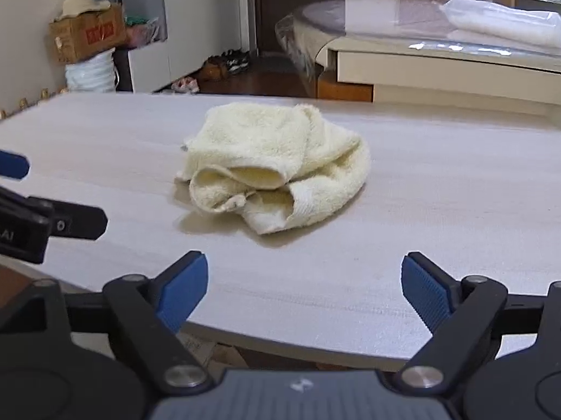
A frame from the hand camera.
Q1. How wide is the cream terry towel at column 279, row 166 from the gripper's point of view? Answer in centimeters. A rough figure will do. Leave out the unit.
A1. 14

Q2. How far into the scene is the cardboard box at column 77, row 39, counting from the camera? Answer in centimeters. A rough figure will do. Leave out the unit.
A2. 179

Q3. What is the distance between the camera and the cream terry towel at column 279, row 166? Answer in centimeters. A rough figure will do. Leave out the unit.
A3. 27

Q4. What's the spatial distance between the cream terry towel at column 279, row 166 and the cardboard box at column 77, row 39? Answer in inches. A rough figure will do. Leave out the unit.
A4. 80

